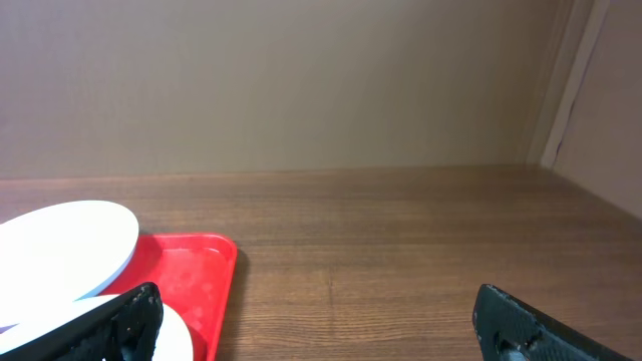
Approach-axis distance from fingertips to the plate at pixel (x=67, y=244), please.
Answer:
Around 25.3 cm forward.
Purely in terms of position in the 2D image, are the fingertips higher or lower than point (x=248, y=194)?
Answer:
In the 2D image, the fingertips appear lower than point (x=248, y=194).
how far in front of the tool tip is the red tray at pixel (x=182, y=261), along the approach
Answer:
Roughly 23.4 cm.
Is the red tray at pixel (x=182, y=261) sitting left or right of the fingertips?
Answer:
Pretty sure it's left.
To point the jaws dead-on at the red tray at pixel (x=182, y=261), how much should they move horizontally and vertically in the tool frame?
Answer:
You'd move 16.1 cm to the left and 17.5 cm down.
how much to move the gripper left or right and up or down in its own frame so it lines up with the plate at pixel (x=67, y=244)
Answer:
The alignment correction needed for the plate at pixel (x=67, y=244) in the gripper frame is 31.0 cm to the left and 16.6 cm down.
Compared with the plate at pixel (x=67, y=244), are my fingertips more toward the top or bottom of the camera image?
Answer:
The fingertips are closer to the bottom edge than the plate at pixel (x=67, y=244).
